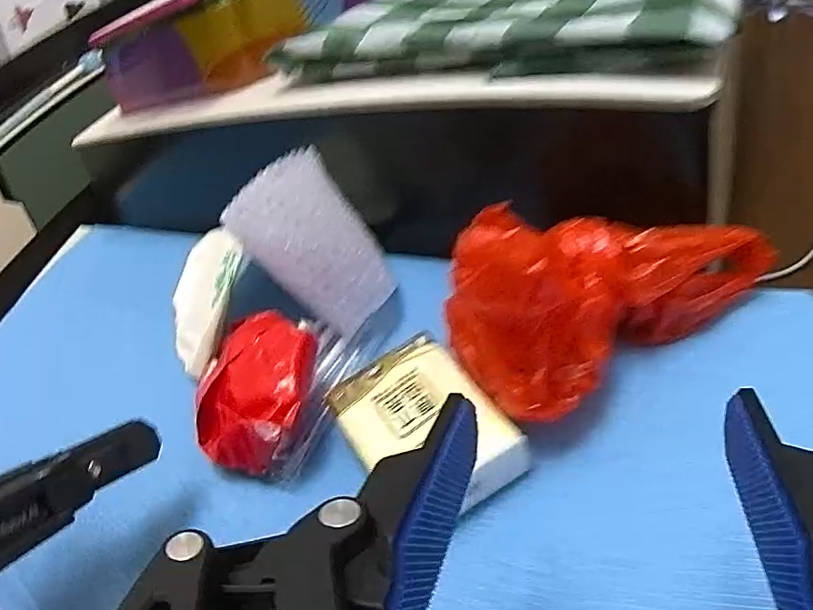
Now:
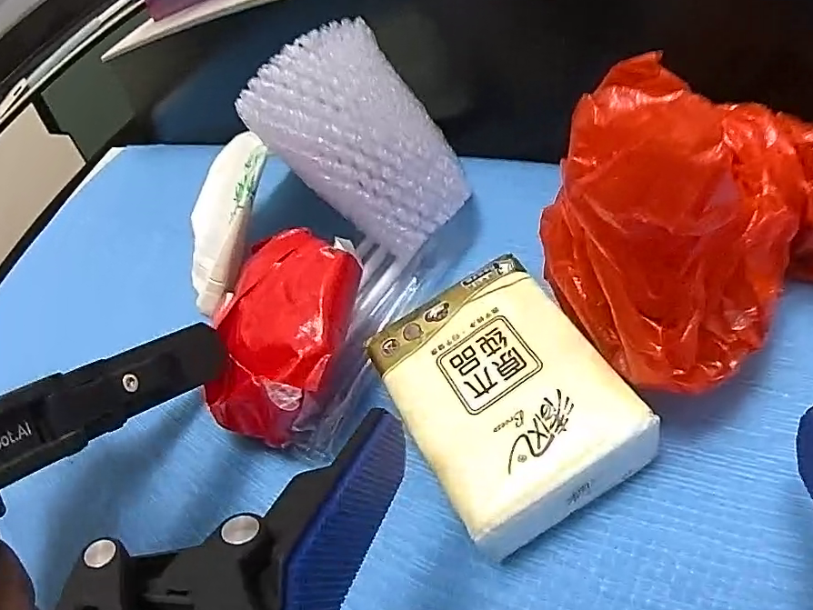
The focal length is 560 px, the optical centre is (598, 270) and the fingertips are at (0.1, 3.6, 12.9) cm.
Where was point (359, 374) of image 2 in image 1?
[320, 417]
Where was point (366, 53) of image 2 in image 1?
[317, 176]
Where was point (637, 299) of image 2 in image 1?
[505, 359]
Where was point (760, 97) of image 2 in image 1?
[605, 207]
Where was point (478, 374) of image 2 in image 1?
[404, 412]
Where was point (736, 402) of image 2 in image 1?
[582, 427]
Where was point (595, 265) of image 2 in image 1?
[477, 337]
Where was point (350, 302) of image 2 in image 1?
[311, 366]
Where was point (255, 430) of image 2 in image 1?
[241, 462]
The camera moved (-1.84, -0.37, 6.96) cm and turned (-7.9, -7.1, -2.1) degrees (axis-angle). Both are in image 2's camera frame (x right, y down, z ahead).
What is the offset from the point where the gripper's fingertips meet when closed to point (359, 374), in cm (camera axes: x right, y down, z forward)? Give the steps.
Match in image 1: (320, 417)
Lens distortion: too large to triangulate
Depth ≈ 17.0 cm
Right of the camera ≈ -7.9 cm
Down from the camera ≈ 3.4 cm
Offset = (right, down, depth) − fingertips = (-7.9, 3.4, 17.0) − (0.1, 3.6, 12.9) = (-8.0, -0.2, 4.1) cm
Between the fingers? no
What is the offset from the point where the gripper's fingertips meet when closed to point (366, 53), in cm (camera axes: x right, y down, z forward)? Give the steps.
Match in image 1: (317, 176)
Lens distortion: too large to triangulate
Depth ≈ 18.6 cm
Right of the camera ≈ -8.7 cm
Down from the camera ≈ -8.2 cm
Offset = (right, down, depth) − fingertips = (-8.7, -8.2, 18.6) − (0.1, 3.6, 12.9) = (-8.8, -11.8, 5.7) cm
Between the fingers? no
